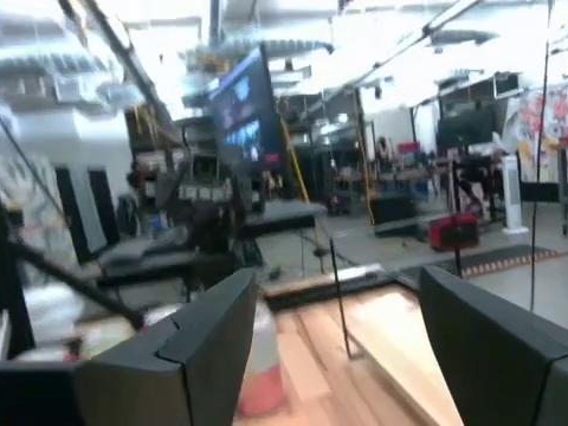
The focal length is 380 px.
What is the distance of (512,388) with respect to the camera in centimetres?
6.3

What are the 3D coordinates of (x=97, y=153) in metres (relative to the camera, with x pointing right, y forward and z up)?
(-2.291, 4.861, 0.736)

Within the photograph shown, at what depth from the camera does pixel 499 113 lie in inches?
184.59

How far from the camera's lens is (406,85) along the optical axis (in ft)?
16.065

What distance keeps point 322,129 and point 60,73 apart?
3056 mm

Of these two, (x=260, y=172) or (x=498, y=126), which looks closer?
(x=260, y=172)

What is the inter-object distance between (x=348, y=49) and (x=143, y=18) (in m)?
2.397

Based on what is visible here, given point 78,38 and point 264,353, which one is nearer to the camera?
point 264,353

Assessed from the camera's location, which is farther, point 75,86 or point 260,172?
point 75,86

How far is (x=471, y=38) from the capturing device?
466.8 cm

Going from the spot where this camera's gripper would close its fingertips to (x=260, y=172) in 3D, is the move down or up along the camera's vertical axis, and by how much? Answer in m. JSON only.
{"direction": "up", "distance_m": 0.157}

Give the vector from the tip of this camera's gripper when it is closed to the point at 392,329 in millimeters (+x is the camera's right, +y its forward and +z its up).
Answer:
(132, 408, -141)

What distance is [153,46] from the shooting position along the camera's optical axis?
444.6cm

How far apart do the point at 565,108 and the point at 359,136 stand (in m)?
2.365

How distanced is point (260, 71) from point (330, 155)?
4.036 meters

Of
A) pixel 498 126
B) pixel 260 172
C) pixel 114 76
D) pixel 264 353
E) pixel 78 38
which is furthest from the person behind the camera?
pixel 498 126

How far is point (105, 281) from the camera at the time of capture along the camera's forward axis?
107.0cm

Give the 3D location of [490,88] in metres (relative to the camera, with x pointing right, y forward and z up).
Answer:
(2.623, 4.706, 1.584)

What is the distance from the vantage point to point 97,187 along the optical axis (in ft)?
16.956

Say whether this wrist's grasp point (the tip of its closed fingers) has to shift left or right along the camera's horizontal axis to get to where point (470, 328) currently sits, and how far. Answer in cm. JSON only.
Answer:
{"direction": "right", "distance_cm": 2.1}

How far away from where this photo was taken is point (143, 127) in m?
4.862

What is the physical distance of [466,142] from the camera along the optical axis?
4359mm

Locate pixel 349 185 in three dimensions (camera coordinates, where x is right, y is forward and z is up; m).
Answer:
(0.885, 5.099, 0.370)

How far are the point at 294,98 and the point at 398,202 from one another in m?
1.955

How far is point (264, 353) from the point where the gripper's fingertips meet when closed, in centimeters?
37.0

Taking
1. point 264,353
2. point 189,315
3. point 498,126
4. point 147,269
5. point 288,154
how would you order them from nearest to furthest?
point 189,315, point 264,353, point 147,269, point 288,154, point 498,126

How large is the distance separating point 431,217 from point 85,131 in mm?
4268
